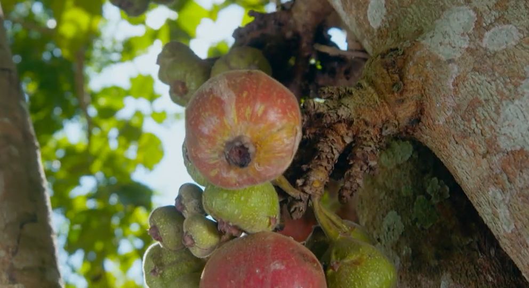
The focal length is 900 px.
Is the breadth of the ripe red fig at (242, 128) smaller than 2 in? Write 1 for yes and 0 for no.

1

How long would the green-yellow fruit at (244, 206) be if I held it up to a ruler? Round it.

1 in.

